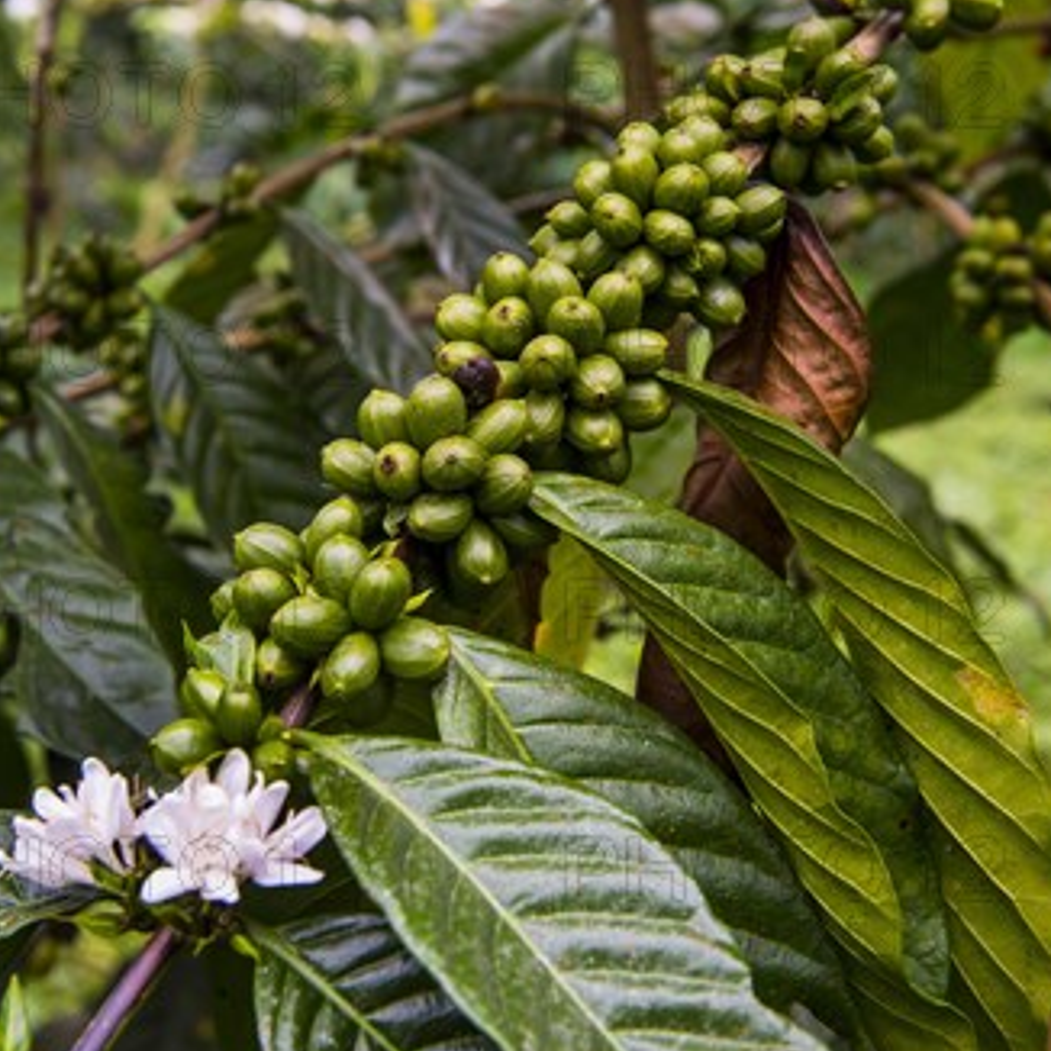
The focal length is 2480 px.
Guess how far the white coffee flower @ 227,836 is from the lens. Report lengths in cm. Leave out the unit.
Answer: 46.3
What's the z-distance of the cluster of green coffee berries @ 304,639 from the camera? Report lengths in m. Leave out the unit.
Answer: 0.491
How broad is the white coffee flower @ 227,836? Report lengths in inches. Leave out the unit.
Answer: 1.3
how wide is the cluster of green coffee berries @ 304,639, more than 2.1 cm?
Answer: Yes
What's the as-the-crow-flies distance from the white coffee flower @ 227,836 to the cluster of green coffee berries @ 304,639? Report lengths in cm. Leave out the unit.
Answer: 4.6
